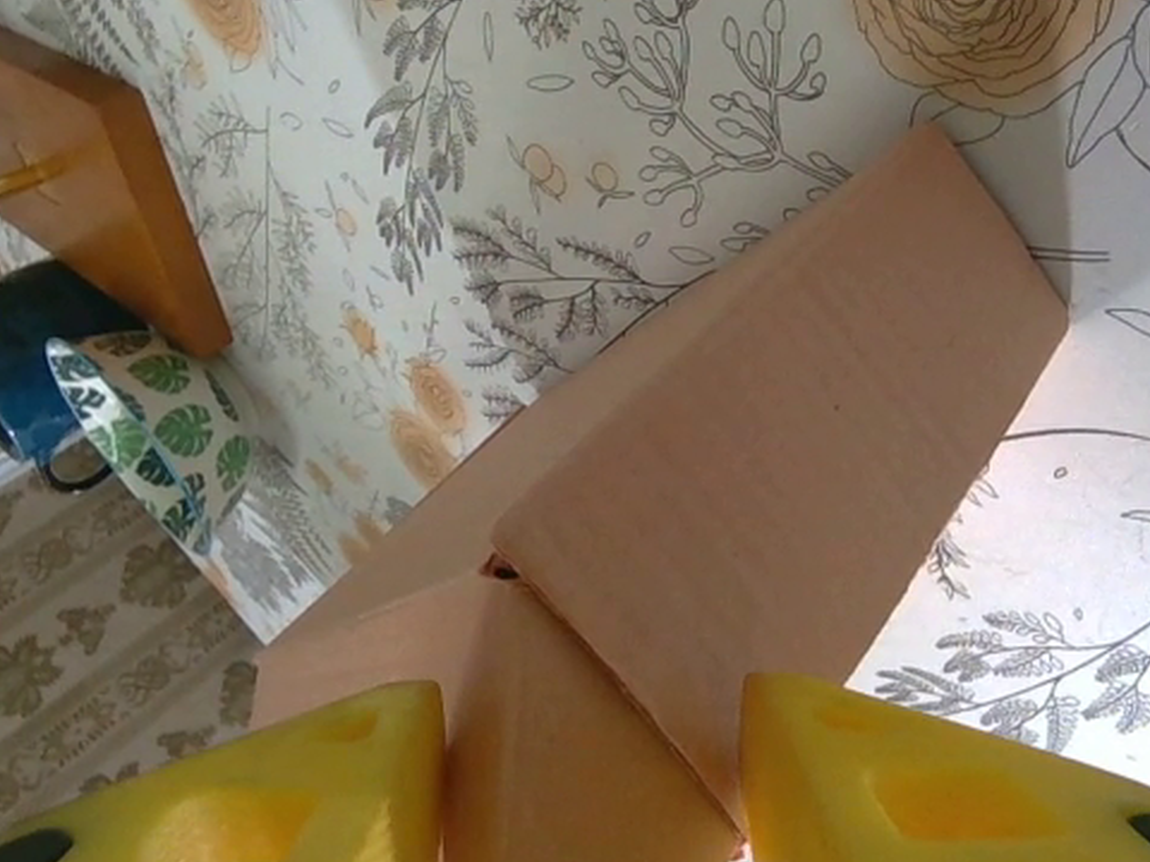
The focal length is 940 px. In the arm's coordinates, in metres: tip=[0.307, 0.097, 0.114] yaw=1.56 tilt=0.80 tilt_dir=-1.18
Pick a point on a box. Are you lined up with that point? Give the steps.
Box: at (717, 508)
Where the gripper would land if lowered straight down: (596, 721)
Offset right in the picture ≈ -0.005 m (as if seen from straight overhead; perspective puts the point's pixel right of the landing spot)
Offset up in the picture ≈ 0.005 m
Picture right, in the arm's axes = (cos(yaw), sin(yaw)) = (cos(1.56), sin(1.56)) = (0.011, 1.000)
Picture up, in the arm's axes = (-sin(yaw), cos(yaw)) = (-1.000, 0.011)
Move = offset right · picture right + offset up · picture up = -0.005 · (0.011, 1.000) + 0.005 · (-1.000, 0.011) = (-0.005, -0.005) m
Target = tip + move = (0.307, 0.097) + (-0.005, -0.005) = (0.302, 0.092) m
Distance to move = √((-0.005)² + (-0.005)²) = 0.007 m
Lined up (within 0.02 m)? 0.007 < 0.02, so yes
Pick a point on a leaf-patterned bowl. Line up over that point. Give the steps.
Leaf-patterned bowl: at (159, 413)
Where the gripper would land if lowered straight down: (596, 721)
Offset right in the picture ≈ -0.295 m
Offset up in the picture ≈ -0.183 m (as if seen from straight overhead; perspective puts the point's pixel above the landing spot)
Picture right, in the arm's axes = (cos(yaw), sin(yaw)) = (cos(1.56), sin(1.56)) = (0.011, 1.000)
Picture up, in the arm's axes = (-sin(yaw), cos(yaw)) = (-1.000, 0.011)
Move = offset right · picture right + offset up · picture up = -0.295 · (0.011, 1.000) + (-0.183) · (-1.000, 0.011) = (0.180, -0.297) m
Target = tip + move = (0.307, 0.097) + (0.180, -0.297) = (0.487, -0.200) m
Distance to move = √(0.180² + (-0.297)²) = 0.347 m
Lined up to begin with (within 0.02 m)? 0.347 ≥ 0.02, so no
